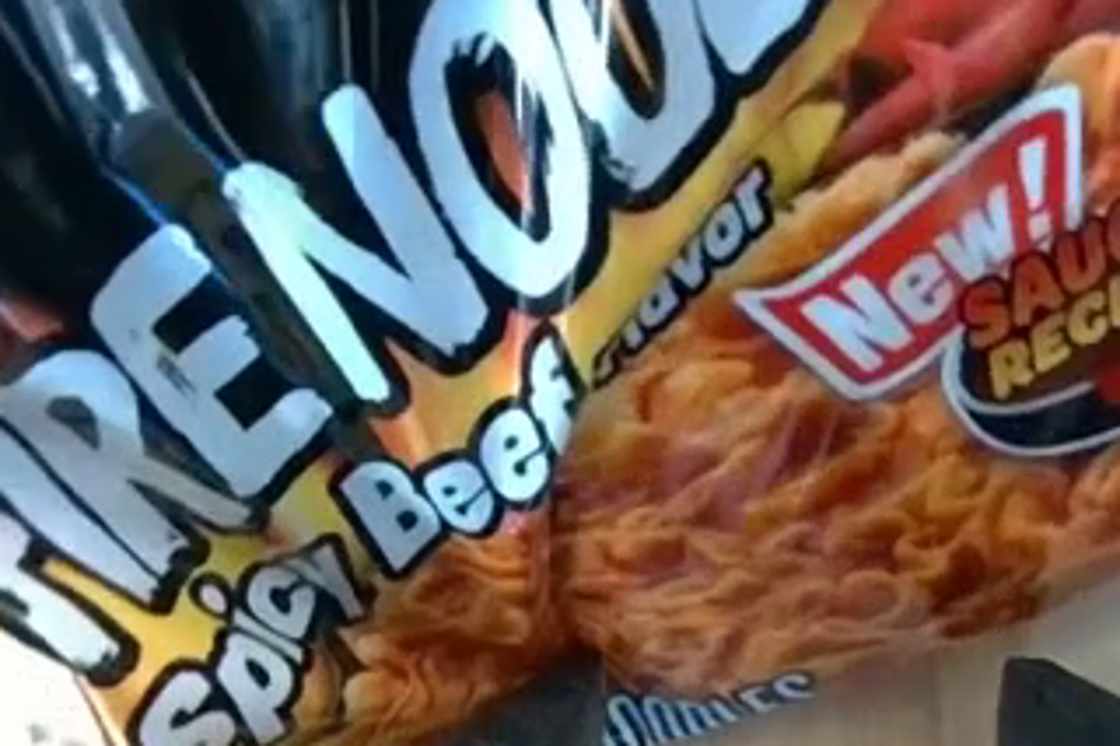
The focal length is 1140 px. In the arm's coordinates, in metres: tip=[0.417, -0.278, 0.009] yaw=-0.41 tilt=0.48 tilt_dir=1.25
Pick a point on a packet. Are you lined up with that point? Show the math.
Packet: pixel (624, 327)
Going straight down, the gripper lands at: (803, 707)
Gap right in the picture ~ -0.012 m
Gap up in the picture ~ 0.026 m
Picture right, in the arm's axes = (cos(yaw), sin(yaw)) = (cos(-0.41), sin(-0.41)) = (0.917, -0.399)
Picture up, in the arm's axes = (-sin(yaw), cos(yaw)) = (0.399, 0.917)
Move = gap right * picture right + gap up * picture up = -0.012 * (0.917, -0.399) + 0.026 * (0.399, 0.917) = (-0.001, 0.029) m
Goal = tip + move = (0.417, -0.278) + (-0.001, 0.029) = (0.416, -0.249) m
Length of the move = sqrt((-0.001)**2 + 0.029**2) = 0.029 m
Lined up (within 0.02 m)? 0.029 >= 0.02, so no
